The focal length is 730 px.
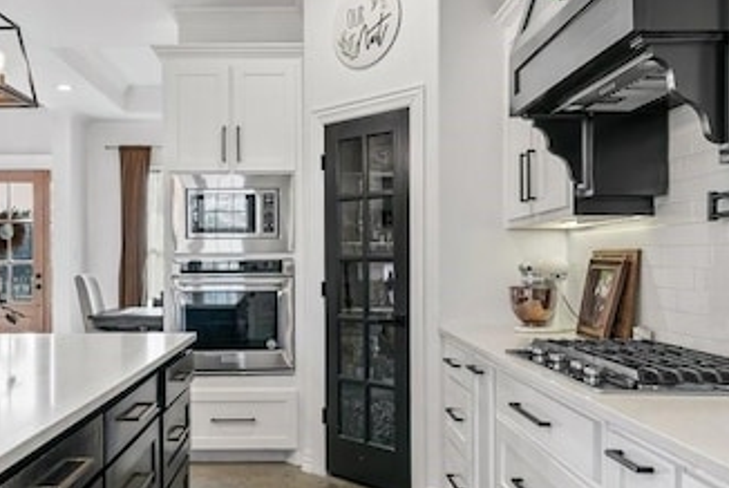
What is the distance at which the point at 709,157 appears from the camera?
2.28 meters

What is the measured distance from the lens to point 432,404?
3591 millimetres

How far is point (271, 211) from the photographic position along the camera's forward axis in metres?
4.35

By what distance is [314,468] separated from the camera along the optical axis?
13.6 feet

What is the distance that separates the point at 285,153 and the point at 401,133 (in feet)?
2.99

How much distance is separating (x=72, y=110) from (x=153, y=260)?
1.98 metres

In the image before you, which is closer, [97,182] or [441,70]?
[441,70]

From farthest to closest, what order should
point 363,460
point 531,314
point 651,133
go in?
point 363,460 → point 531,314 → point 651,133

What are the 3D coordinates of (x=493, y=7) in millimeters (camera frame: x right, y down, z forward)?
(609, -1137, 3670)

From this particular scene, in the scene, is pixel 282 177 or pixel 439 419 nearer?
pixel 439 419

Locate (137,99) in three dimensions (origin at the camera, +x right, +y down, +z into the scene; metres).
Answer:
(-2.63, -1.66, 8.32)

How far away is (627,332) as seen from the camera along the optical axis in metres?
2.76

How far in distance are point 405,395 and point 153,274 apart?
5873 millimetres

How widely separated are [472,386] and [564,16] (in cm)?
139

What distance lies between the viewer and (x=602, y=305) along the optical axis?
113 inches

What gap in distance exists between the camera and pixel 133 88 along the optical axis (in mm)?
8220

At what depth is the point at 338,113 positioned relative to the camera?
4.05m

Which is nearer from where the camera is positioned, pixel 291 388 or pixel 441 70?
pixel 441 70

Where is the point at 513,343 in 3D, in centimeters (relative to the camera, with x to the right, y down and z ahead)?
(55, 38, 283)

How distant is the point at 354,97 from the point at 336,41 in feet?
1.18

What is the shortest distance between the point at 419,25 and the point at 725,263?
6.74ft

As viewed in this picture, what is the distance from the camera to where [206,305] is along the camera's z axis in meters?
4.30

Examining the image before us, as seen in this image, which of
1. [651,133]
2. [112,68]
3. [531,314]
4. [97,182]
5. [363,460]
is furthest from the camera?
[97,182]
